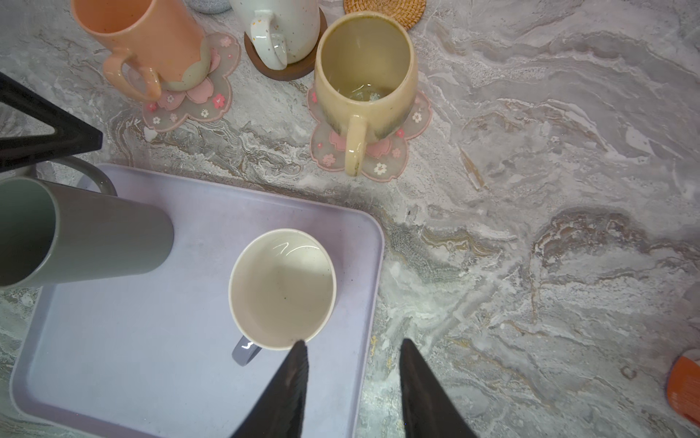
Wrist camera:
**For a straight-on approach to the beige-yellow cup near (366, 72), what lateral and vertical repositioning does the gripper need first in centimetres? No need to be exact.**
2 centimetres right, 10 centimetres up

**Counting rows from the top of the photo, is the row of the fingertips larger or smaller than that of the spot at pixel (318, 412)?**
smaller

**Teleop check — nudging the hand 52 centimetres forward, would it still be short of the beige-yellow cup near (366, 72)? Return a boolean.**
false

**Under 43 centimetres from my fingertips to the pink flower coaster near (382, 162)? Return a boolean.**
true

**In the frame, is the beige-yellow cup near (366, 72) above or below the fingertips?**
above

